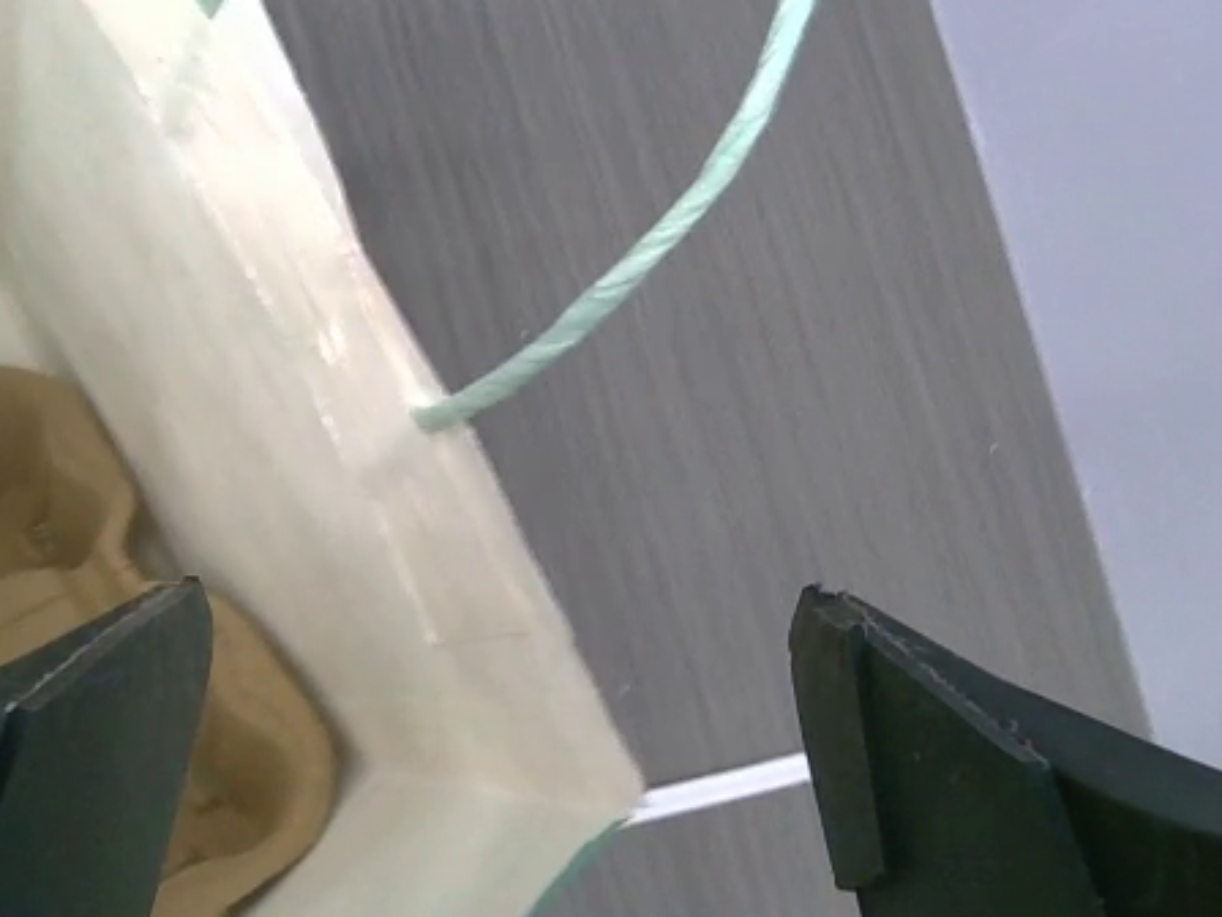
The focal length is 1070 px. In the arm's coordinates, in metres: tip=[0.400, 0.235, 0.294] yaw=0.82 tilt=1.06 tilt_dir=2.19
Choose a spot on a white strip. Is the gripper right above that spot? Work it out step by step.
White strip: at (746, 781)
Spot straight below the gripper: (295, 641)
Offset right in the picture ≈ 0.202 m
Offset up in the picture ≈ -0.058 m
Picture right, in the arm's axes = (cos(yaw), sin(yaw)) = (cos(0.82), sin(0.82)) = (0.682, 0.731)
Picture up, in the arm's axes = (-sin(yaw), cos(yaw)) = (-0.731, 0.682)
Move = offset right × picture right + offset up × picture up = 0.202 × (0.682, 0.731) + (-0.058) × (-0.731, 0.682) = (0.180, 0.108) m
Goal = tip + move = (0.400, 0.235) + (0.180, 0.108) = (0.580, 0.343) m
Distance to move = √(0.180² + 0.108²) = 0.210 m
Lined up (within 0.02 m)? 0.210 ≥ 0.02, so no
